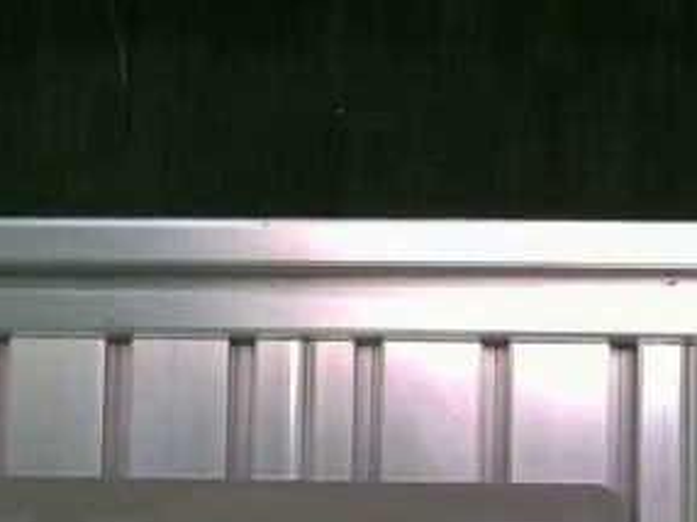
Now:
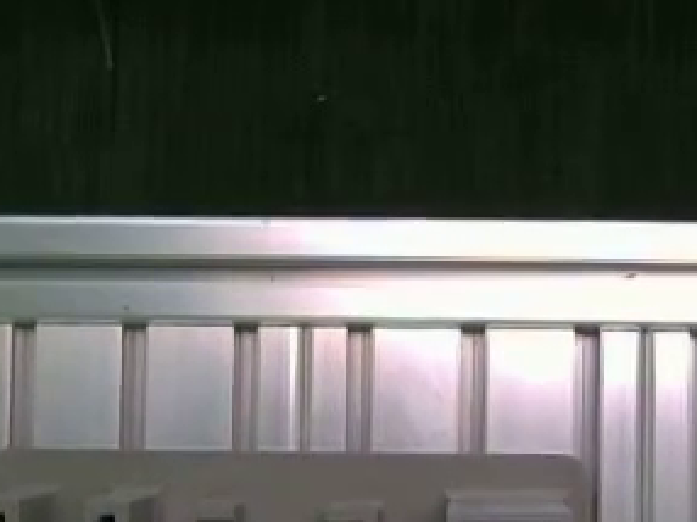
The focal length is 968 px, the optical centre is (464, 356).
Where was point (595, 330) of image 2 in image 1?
[633, 343]
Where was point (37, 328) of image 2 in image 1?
[12, 341]
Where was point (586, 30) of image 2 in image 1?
[610, 40]
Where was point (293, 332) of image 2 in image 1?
[294, 346]
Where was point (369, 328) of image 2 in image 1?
[378, 341]
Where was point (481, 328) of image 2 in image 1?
[504, 341]
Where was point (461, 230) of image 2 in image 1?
[482, 232]
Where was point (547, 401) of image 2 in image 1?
[578, 424]
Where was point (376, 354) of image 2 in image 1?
[387, 371]
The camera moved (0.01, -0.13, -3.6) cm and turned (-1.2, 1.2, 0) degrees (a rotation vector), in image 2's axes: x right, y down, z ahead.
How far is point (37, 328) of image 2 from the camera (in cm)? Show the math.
In image 1: (12, 341)
Lens distortion: small
Corrected for the turn = (12, 341) rotated by (1.2, -1.2, 0) degrees = (-13, 320)
Shift in x = -13 - 37 = -50 px
Pixels from centre = -13 - 464 = -477 px
Depth = (focal length × move right - pixels from centre × move ahead) / shift = (968 × 0.01 - (-477) × (-3.6)) / (-50) = (9.68 - 1717.2) / (-50) = -1707.52 / (-50) = 34.2 cm
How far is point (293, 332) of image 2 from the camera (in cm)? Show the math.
In image 1: (294, 346)
Lens distortion: small
Corrected for the turn = (294, 346) rotated by (1.2, -1.2, 0) degrees = (273, 326)
Shift in x = 273 - 293 = -20 px
Pixels from centre = 273 - 464 = -191 px
Depth = (focal length × move right - pixels from centre × move ahead) / shift = (968 × 0.01 - (-191) × (-3.6)) / (-20) = (9.68 - 687.6) / (-20) = -677.92 / (-20) = 33.9 cm
